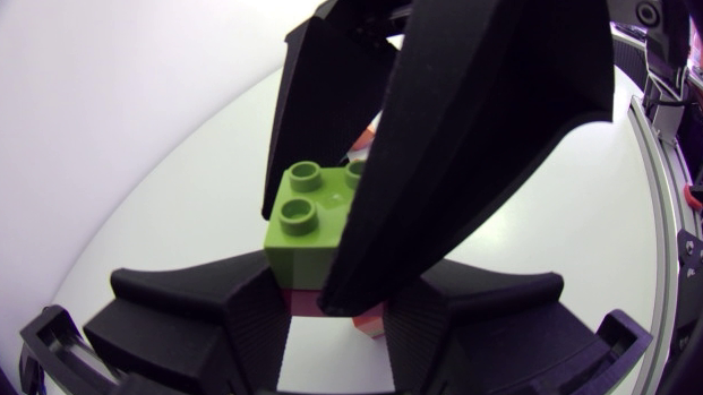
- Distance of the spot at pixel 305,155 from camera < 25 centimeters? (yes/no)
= yes
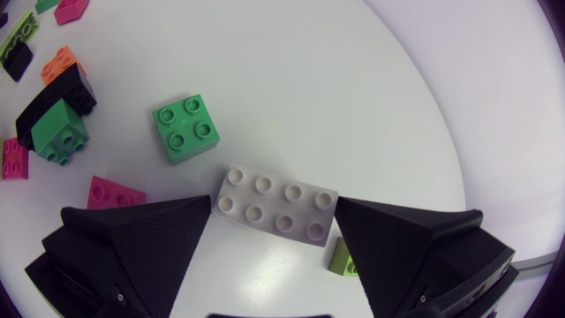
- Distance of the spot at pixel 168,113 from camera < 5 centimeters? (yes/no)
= no
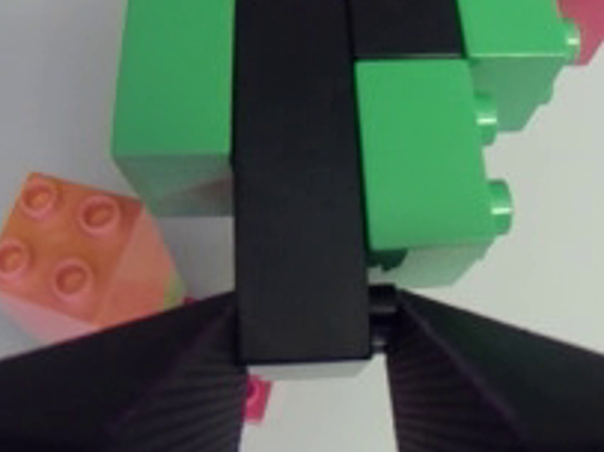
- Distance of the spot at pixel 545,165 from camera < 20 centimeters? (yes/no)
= no
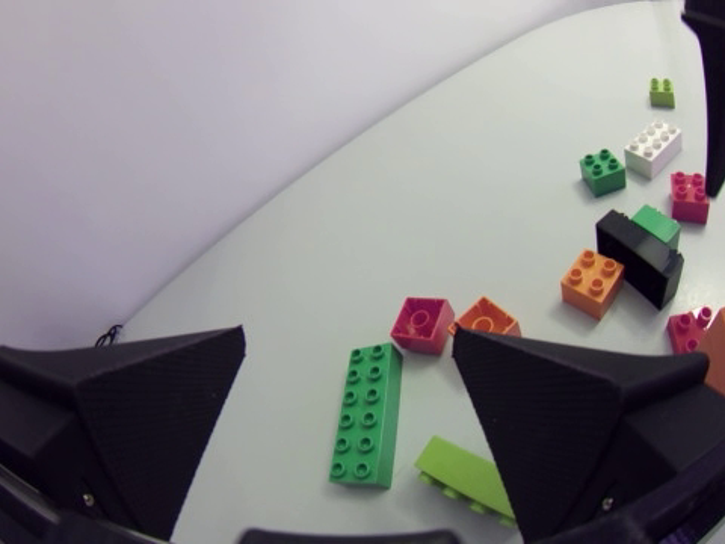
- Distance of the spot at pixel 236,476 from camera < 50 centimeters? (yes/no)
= yes
